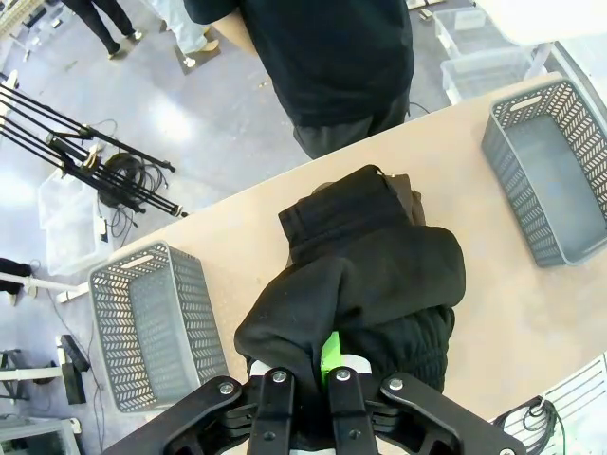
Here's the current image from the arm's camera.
> Find which of the surface at (127, 57) and the surface at (430, 74) lies farther from the camera.
the surface at (127, 57)
> Is the surface at (462, 89) or the surface at (69, 180) the nearer one?
the surface at (462, 89)
> How far are the surface at (70, 433) and the surface at (430, 74) from each other? No need to be exact.
about 3.0 m
> Need to know the nearer one: the surface at (70, 433) or the surface at (541, 77).
the surface at (541, 77)
> Has the surface at (463, 136) got more than 0.3 m of space between it and the camera? (yes/no)
yes
